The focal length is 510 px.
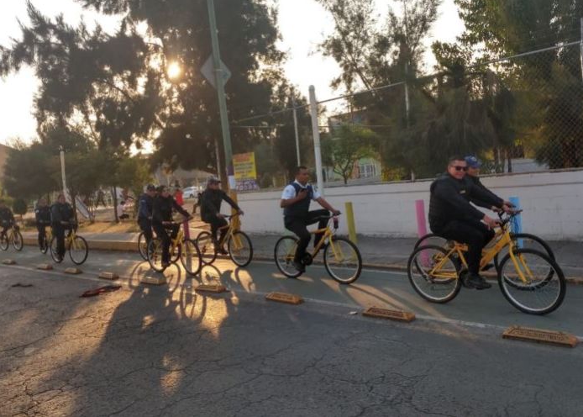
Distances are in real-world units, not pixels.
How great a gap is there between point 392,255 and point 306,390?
19.9 feet

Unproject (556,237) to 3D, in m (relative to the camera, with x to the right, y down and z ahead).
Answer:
(4.92, 0.54, 9.50)

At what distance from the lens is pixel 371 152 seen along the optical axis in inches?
638

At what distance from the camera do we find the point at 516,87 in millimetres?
9169

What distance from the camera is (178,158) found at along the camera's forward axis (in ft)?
71.1

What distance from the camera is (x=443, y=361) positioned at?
4309 mm

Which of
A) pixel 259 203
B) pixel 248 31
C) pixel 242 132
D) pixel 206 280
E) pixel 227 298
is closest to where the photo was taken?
pixel 227 298

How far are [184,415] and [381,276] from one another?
498 cm

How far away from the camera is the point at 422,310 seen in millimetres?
5917

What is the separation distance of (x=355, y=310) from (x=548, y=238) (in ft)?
17.6

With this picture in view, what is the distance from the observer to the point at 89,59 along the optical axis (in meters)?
20.5

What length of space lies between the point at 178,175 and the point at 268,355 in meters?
72.8

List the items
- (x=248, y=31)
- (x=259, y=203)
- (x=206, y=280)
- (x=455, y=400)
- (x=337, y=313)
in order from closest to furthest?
(x=455, y=400) < (x=337, y=313) < (x=206, y=280) < (x=259, y=203) < (x=248, y=31)

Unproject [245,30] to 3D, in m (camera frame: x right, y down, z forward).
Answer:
(-1.82, -7.05, 20.32)

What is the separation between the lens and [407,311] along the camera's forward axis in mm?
5832

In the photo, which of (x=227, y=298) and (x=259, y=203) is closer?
(x=227, y=298)

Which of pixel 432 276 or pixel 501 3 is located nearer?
pixel 432 276

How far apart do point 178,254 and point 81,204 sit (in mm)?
19921

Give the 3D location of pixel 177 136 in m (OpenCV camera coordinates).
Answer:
(-4.63, -2.92, 20.83)

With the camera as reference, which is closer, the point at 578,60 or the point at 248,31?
the point at 578,60

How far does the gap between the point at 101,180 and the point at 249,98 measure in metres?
12.4

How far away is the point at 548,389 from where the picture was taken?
365 centimetres

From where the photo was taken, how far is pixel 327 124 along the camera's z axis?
14.4 m
